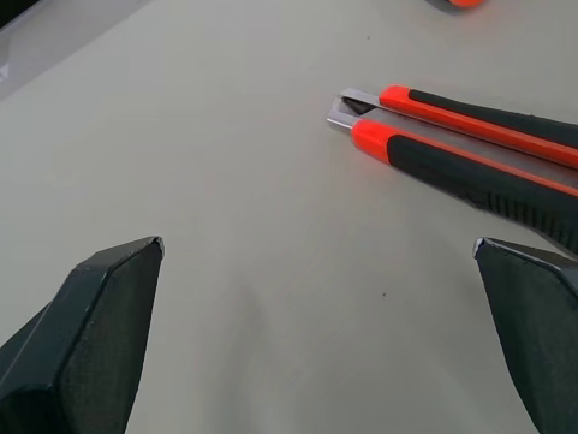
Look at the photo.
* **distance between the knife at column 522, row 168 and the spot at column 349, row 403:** 0.087 meters
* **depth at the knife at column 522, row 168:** 0.145 meters
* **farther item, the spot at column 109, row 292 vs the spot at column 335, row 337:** the spot at column 335, row 337
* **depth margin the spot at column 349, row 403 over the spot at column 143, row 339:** 0.033 meters
